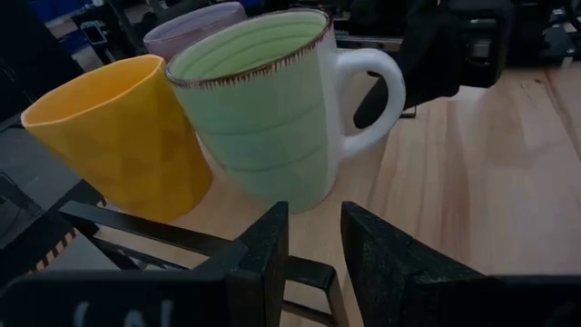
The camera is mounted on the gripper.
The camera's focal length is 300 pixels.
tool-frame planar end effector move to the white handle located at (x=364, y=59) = right by 1.0 inches and up by 2.2 inches
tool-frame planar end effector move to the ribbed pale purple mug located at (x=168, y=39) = left by 3.9 inches and up by 2.7 inches
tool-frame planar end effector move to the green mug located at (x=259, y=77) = left by 1.0 inches and up by 1.9 inches
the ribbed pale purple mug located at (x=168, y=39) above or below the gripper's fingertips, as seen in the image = above
